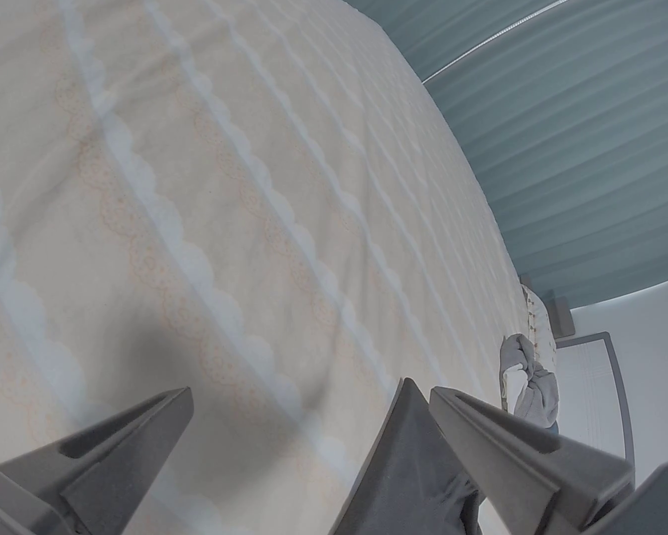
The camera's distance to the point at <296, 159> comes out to 7.8 in.
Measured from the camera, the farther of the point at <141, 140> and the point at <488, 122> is the point at <488, 122>.
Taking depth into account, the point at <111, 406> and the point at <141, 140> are 5.3 in apart.
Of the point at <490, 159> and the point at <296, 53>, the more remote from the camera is the point at <490, 159>.
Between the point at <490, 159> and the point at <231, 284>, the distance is 62.6 in.
